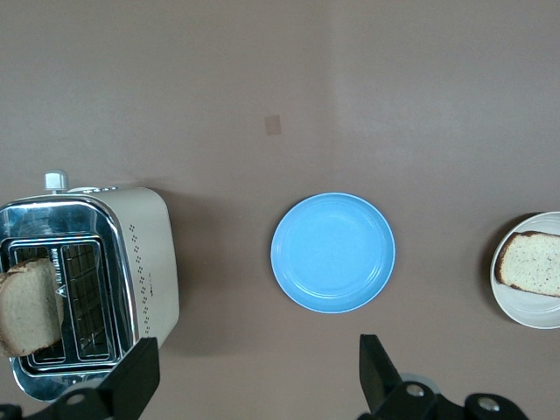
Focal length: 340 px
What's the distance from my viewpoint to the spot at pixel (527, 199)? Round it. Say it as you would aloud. Fifty-five centimetres.
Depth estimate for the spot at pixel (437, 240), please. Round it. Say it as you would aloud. Fifty-six centimetres.
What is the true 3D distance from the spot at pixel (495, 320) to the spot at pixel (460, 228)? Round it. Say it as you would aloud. Eighteen centimetres.
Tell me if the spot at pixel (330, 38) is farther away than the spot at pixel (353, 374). Nope.
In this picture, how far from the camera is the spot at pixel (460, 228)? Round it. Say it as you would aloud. Fifty-six centimetres.
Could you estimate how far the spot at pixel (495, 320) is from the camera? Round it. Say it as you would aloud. Fifty-eight centimetres.
